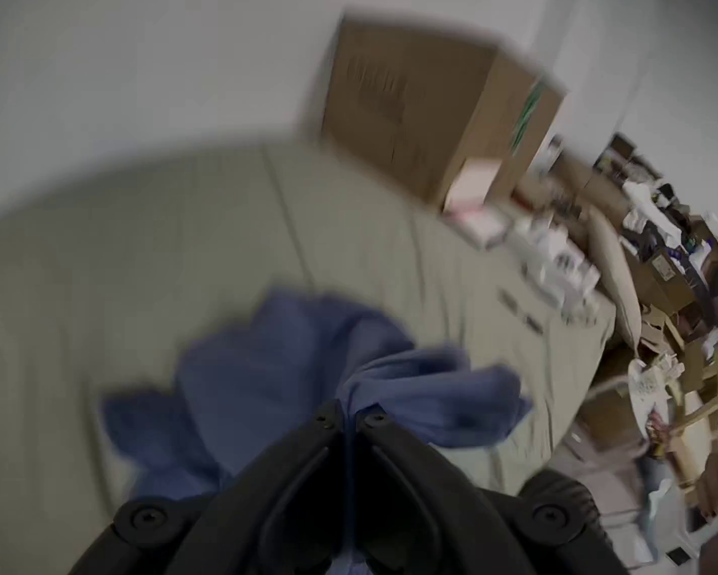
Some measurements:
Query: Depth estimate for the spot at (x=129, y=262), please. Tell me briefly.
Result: 0.370 meters.
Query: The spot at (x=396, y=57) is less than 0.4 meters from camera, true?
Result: no
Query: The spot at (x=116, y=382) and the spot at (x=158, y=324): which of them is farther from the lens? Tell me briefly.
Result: The spot at (x=158, y=324), I'd say.
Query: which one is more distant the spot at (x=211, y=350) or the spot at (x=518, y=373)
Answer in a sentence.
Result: The farther one is the spot at (x=518, y=373).
